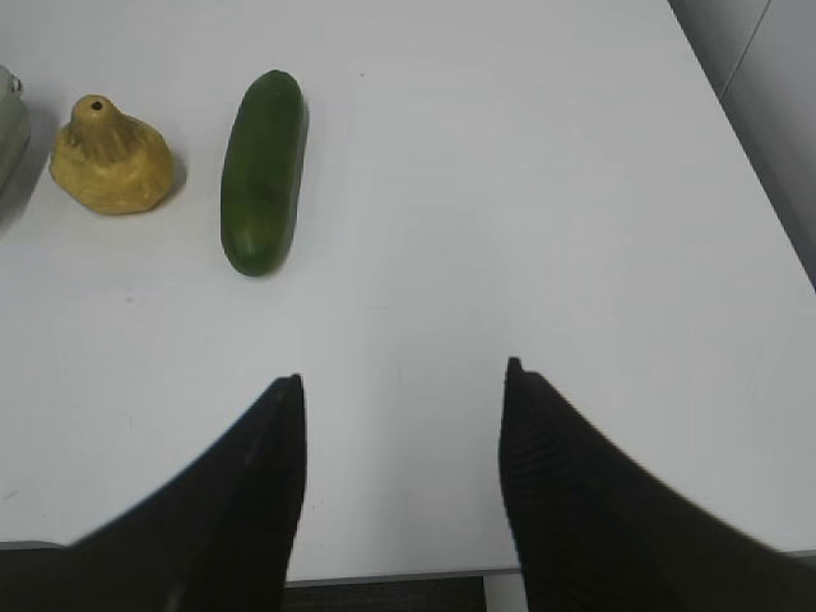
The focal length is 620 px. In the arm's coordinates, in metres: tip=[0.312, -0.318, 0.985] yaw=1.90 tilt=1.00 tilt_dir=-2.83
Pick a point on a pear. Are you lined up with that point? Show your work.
Pear: pixel (110, 158)
Going straight down, the gripper lands at: (387, 582)
Error right in the picture: about -0.172 m
Error up in the picture: about 0.235 m
Picture right, in the arm's axes = (cos(yaw), sin(yaw)) = (cos(1.90), sin(1.90)) = (-0.323, 0.946)
Picture up, in the arm's axes = (-sin(yaw), cos(yaw)) = (-0.946, -0.323)
Move = error right * picture right + error up * picture up = -0.172 * (-0.323, 0.946) + 0.235 * (-0.946, -0.323) = (-0.167, -0.239) m
Goal = tip + move = (0.312, -0.318) + (-0.167, -0.239) = (0.145, -0.557) m
Length of the move = sqrt((-0.167)^2 + (-0.239)^2) = 0.292 m
Lined up (within 0.02 m)? 0.292 >= 0.02, so no
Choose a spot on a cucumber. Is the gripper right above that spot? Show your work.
Cucumber: pixel (262, 172)
Going straight down, the gripper lands at: (387, 582)
Error right in the picture: about -0.083 m
Error up in the picture: about 0.240 m
Picture right, in the arm's axes = (cos(yaw), sin(yaw)) = (cos(1.90), sin(1.90)) = (-0.323, 0.946)
Picture up, in the arm's axes = (-sin(yaw), cos(yaw)) = (-0.946, -0.323)
Move = error right * picture right + error up * picture up = -0.083 * (-0.323, 0.946) + 0.240 * (-0.946, -0.323) = (-0.200, -0.156) m
Goal = tip + move = (0.312, -0.318) + (-0.200, -0.156) = (0.112, -0.474) m
Length of the move = sqrt((-0.200)^2 + (-0.156)^2) = 0.254 m
Lined up (within 0.02 m)? 0.254 >= 0.02, so no
